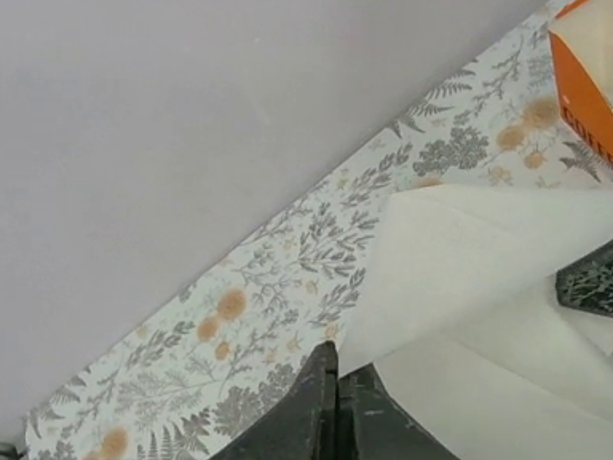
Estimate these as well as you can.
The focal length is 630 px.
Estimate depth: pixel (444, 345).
6.3 in.
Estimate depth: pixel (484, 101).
27.3 in.
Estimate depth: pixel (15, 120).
22.4 in.
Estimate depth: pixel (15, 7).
20.1 in.
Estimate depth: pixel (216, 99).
25.2 in.
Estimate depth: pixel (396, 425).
3.6 in.
